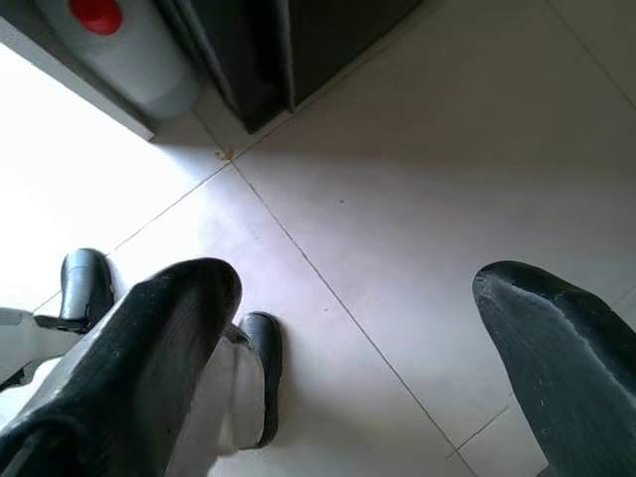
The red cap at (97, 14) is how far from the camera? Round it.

~40 cm

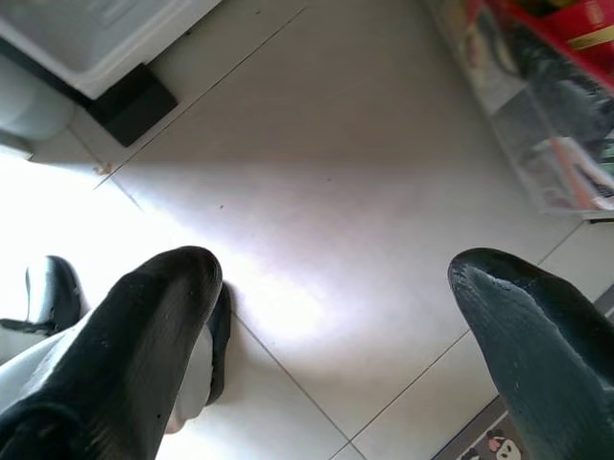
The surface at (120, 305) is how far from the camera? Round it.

~7 cm

